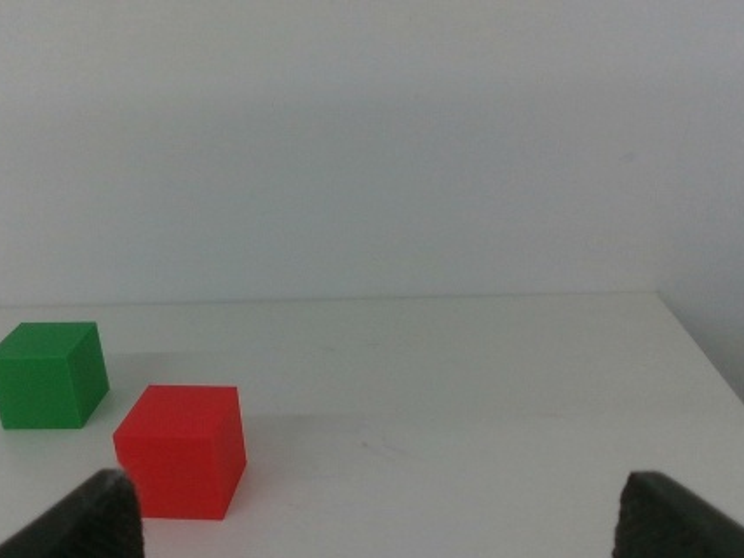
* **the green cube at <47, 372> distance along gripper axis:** 33 cm.
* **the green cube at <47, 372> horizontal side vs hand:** Left.
